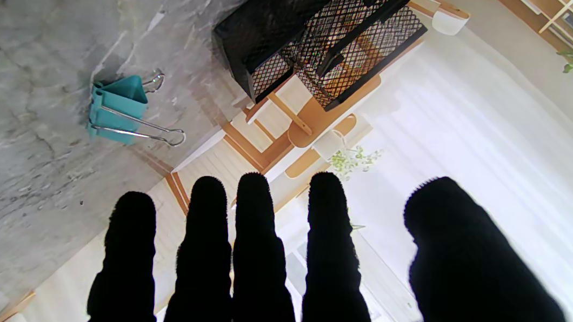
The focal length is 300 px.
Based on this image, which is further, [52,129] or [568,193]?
[568,193]

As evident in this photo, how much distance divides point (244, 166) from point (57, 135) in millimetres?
359

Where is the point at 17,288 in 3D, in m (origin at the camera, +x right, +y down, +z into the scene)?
(-0.398, 0.189, 0.405)

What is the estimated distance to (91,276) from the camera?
1.639 ft

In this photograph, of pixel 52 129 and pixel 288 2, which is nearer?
pixel 52 129

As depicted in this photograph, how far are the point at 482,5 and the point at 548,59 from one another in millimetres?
132

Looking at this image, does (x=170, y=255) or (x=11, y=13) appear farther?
(x=170, y=255)

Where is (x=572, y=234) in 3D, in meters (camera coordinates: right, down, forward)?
(0.407, 0.105, 0.441)

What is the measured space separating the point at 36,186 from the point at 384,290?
454 mm

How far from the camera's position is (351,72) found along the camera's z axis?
261 millimetres

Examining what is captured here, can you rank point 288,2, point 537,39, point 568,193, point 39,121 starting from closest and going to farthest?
point 39,121
point 288,2
point 568,193
point 537,39

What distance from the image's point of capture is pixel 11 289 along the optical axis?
0.390m

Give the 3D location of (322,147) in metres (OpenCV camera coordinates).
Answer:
(0.058, -0.023, 0.495)

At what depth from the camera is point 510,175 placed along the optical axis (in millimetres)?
459

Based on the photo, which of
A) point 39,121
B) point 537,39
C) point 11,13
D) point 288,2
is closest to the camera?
point 11,13

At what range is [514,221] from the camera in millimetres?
449

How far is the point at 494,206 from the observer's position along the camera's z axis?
45.5 cm

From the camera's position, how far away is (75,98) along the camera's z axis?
152 millimetres

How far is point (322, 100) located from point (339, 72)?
38 mm

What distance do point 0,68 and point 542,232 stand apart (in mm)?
602

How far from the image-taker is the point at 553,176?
1.489 ft

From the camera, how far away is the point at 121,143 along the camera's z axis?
250 mm

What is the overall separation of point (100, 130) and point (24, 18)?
0.096m
